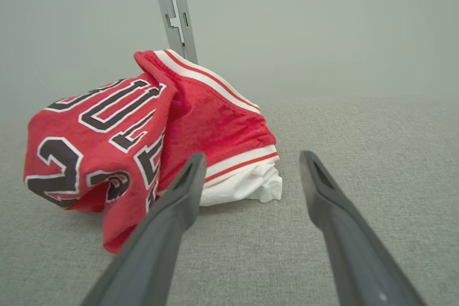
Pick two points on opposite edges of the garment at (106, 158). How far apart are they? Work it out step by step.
Physical size ≈ 21.0 cm
Endpoints: (25, 185), (258, 109)
Size in pixels = √((258 − 25)² + (185 − 109)²) = 245 px
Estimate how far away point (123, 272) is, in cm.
5.7
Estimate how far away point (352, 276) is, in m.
0.06
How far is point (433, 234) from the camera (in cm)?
19.2
